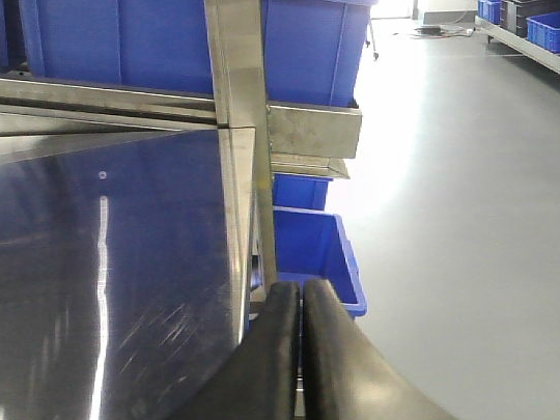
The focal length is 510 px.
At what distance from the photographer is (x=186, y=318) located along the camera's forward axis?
0.35m

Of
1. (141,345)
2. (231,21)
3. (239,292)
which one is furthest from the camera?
(231,21)

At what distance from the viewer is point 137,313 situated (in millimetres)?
353

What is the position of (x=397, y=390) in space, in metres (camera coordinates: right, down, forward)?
(0.017, 0.026, 0.074)

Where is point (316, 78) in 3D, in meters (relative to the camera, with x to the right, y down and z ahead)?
(0.052, -0.189, 0.727)

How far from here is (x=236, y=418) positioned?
6.7 centimetres

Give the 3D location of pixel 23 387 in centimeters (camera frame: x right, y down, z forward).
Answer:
(-14.4, 10.0, 30.1)

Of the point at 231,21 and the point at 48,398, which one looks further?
the point at 231,21

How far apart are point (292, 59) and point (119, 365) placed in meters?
0.51

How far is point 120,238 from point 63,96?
33.8 cm

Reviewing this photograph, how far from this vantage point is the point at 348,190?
2165 mm

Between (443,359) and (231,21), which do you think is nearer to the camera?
(231,21)

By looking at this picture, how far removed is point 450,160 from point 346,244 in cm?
141.6

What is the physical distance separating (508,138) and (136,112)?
2330 millimetres

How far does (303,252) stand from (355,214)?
0.71 metres

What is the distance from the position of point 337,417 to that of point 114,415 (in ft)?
0.82

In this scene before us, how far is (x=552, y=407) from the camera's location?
47.27 inches

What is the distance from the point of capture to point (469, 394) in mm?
1245

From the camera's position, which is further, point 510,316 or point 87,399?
point 510,316

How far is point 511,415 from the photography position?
1188 millimetres

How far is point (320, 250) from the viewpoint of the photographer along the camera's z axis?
1313 mm

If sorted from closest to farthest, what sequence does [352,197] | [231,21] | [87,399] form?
[87,399]
[231,21]
[352,197]

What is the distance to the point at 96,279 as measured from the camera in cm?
38.7
